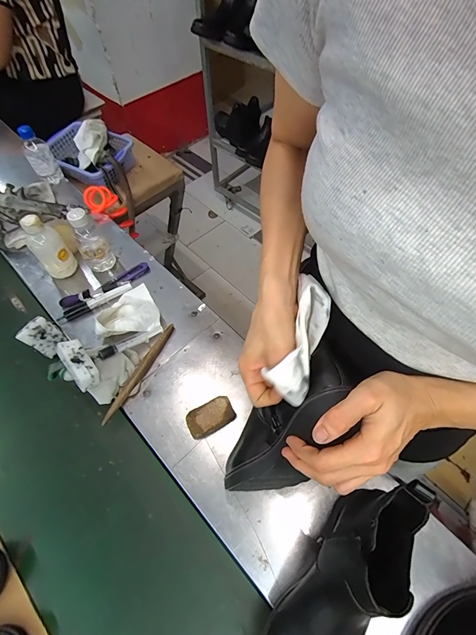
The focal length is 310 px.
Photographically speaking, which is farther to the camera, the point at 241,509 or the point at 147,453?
the point at 147,453

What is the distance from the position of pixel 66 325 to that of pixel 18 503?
0.29 m

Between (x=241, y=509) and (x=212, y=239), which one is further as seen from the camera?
(x=212, y=239)

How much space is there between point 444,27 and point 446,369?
0.750ft

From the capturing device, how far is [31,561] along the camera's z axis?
1.439 feet

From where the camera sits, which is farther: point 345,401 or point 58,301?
point 58,301

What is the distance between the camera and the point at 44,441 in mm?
531

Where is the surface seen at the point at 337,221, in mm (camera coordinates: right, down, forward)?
(68, -66, 214)

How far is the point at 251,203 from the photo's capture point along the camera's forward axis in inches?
80.43

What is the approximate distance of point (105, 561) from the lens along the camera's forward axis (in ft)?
1.42

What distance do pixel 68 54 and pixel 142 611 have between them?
5.564 feet

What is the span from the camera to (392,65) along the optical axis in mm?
159

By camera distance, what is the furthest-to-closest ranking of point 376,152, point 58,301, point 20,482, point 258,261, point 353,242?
point 258,261
point 58,301
point 20,482
point 353,242
point 376,152

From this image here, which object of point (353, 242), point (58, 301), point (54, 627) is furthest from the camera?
point (58, 301)

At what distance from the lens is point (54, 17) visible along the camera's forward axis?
113.8 centimetres

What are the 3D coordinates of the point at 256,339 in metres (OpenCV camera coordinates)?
(0.018, 0.022, 0.312)

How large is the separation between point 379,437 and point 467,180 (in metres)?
0.19

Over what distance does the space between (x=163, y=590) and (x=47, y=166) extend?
3.002 ft

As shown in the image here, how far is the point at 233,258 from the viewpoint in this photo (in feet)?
5.77

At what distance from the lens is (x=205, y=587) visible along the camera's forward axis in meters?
0.42

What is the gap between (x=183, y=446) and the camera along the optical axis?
0.48 meters

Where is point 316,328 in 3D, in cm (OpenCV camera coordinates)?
(8.2, 1.1, 32.6)

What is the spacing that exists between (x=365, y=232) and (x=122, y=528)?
0.50 metres
